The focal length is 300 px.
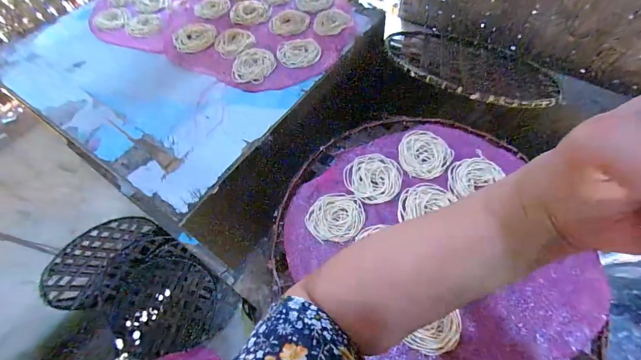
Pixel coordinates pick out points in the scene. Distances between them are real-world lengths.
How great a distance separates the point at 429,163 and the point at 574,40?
1.446 ft

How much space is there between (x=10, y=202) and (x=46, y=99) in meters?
0.573

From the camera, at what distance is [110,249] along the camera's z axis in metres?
1.148

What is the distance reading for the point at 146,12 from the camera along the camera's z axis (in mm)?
619

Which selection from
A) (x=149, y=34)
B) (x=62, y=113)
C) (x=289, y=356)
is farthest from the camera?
(x=149, y=34)

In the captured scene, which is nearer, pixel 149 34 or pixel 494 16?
pixel 149 34

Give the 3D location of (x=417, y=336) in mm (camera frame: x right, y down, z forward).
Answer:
(102, 164, 320)

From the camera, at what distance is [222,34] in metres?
0.569

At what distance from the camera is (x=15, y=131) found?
79.4cm

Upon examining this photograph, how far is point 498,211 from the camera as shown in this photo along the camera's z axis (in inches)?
6.75

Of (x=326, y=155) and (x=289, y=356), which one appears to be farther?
(x=326, y=155)

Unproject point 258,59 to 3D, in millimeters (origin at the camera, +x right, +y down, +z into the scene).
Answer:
(-107, -208, 525)

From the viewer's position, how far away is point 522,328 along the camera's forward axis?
1.045 ft

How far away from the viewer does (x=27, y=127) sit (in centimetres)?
80.4

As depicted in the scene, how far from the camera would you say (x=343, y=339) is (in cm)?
21.0

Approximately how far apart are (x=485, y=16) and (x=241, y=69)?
0.554 m

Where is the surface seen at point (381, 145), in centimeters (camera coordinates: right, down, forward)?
(9.2, -5.2, 46.0)

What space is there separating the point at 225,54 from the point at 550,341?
60.3cm

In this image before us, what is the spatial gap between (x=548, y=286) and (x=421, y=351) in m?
0.162

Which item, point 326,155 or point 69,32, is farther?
point 69,32

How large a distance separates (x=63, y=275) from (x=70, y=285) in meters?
0.062

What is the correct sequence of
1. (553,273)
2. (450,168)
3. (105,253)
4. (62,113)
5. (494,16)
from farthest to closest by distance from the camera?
(105,253) → (494,16) → (62,113) → (450,168) → (553,273)

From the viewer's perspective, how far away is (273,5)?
0.607 meters
